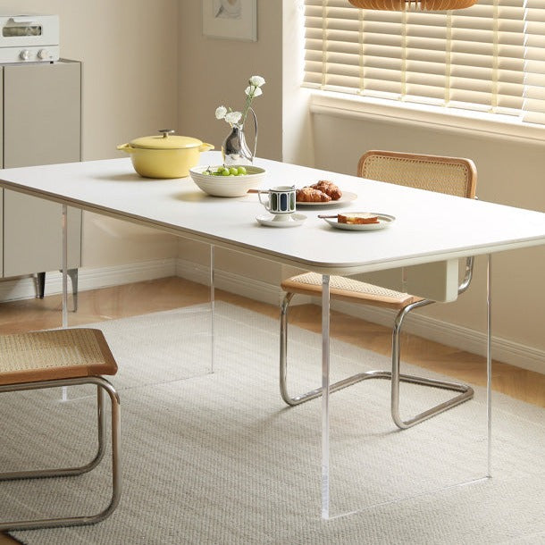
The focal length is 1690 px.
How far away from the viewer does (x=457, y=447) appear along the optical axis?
5.01 metres

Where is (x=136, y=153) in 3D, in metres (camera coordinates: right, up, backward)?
(-0.42, 0.37, -5.22)

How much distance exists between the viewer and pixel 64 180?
16.9 feet

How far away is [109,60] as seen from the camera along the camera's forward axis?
7.89 meters

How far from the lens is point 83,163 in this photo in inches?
223

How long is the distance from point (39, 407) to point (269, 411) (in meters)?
0.75

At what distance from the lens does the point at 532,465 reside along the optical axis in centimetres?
481

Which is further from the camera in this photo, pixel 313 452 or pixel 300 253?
pixel 313 452

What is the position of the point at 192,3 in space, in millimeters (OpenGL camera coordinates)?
(-382, 1286, -8044)

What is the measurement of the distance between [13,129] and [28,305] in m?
1.00

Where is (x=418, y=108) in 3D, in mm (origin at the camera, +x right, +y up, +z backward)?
(582, 653, -6710)

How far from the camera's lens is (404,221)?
4401 millimetres

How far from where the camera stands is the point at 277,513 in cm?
428

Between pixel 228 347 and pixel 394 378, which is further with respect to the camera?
pixel 228 347

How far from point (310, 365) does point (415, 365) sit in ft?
1.27

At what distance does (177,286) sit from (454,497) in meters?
3.84

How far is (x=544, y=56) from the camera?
233 inches

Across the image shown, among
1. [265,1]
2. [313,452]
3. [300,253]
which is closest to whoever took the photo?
[300,253]

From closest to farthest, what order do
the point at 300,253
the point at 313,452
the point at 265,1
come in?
1. the point at 300,253
2. the point at 313,452
3. the point at 265,1

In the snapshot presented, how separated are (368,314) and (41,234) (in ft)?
4.71

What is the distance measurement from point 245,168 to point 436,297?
1.21 meters

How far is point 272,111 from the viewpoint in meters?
7.47
